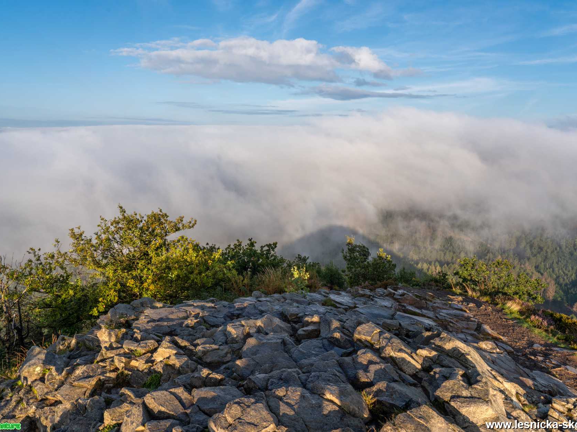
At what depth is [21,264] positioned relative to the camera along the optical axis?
13279mm

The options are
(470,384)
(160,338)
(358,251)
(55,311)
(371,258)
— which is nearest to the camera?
(470,384)

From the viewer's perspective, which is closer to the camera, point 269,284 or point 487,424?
point 487,424

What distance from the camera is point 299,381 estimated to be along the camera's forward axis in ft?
19.6

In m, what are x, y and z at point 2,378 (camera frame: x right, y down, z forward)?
(-7.12, 4.06, 8.38)

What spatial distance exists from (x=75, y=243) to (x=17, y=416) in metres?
9.17

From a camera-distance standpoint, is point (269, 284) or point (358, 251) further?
point (358, 251)

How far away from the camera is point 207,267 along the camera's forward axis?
48.8 feet

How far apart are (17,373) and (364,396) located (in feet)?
25.1

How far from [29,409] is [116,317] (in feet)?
10.2

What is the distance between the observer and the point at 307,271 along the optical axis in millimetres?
18230

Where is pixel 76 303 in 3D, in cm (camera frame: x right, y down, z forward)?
(-818, 341, 1300)

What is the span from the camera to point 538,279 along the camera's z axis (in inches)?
817

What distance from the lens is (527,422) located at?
5774 mm

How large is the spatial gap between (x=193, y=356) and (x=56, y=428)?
2613 millimetres

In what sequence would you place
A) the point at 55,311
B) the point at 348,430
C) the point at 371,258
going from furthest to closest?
1. the point at 371,258
2. the point at 55,311
3. the point at 348,430

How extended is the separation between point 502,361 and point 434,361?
365 centimetres

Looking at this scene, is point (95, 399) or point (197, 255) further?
point (197, 255)

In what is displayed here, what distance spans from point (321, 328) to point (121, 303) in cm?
649

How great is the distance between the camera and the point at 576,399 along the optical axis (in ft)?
23.5

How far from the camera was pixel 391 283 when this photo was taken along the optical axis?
61.0 feet

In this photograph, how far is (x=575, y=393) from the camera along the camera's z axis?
8436 millimetres

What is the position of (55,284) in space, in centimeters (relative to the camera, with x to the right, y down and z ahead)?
(-935, 276, 1354)
